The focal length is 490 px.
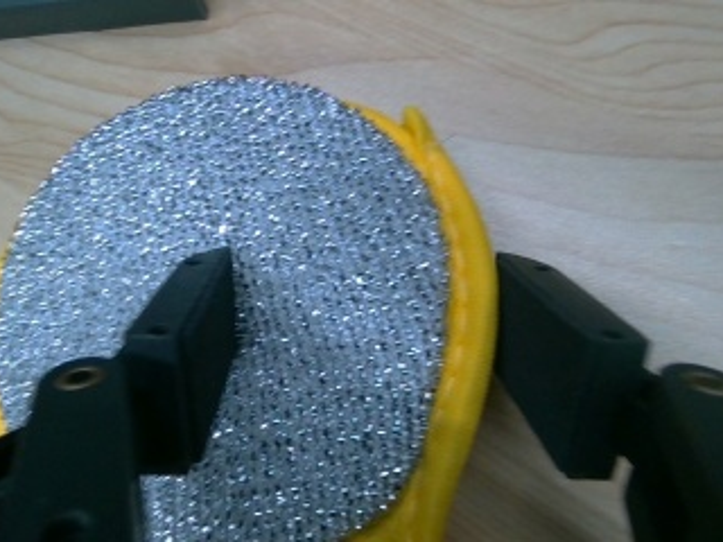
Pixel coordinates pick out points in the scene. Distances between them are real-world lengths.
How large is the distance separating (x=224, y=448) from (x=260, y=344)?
2.0cm

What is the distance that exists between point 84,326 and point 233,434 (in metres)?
0.041

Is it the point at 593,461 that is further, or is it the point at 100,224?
the point at 100,224

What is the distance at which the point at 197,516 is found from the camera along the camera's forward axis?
8.4cm

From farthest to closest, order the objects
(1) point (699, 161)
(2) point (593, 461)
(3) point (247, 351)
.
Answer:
(1) point (699, 161) > (3) point (247, 351) > (2) point (593, 461)

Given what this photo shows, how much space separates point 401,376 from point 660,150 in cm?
8.8

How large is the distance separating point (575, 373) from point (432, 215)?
0.042 meters

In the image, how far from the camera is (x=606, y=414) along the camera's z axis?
0.072m

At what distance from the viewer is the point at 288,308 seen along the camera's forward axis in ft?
0.320

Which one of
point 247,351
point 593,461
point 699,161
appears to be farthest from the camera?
point 699,161

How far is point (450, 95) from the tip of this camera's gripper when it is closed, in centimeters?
6.4

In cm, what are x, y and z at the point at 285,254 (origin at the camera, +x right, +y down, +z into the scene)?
(-1.6, -0.3, 10.0)

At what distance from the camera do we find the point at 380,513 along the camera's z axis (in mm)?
88

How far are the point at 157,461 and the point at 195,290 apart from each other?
0.025 metres

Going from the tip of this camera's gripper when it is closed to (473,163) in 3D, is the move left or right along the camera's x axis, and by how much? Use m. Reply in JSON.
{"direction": "right", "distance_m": 0.029}

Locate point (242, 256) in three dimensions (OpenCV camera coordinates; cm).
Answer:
(-2.5, -0.3, 10.1)

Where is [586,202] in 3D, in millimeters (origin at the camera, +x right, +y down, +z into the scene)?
(54, -17, 124)

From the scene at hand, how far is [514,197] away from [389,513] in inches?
3.16

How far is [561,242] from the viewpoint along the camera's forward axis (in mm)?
122

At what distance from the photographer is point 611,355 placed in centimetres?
6.9

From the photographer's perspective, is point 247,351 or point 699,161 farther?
point 699,161

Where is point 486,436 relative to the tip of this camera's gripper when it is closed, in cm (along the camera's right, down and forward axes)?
(2.8, 3.1, 0.1)

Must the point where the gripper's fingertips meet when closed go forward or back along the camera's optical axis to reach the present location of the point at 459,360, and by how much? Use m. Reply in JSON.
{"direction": "back", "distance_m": 0.019}

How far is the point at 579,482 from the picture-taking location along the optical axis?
10.9cm

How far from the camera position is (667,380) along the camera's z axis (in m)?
0.067

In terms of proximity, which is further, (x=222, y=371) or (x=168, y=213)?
(x=168, y=213)

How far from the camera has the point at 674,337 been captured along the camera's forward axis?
0.374 ft
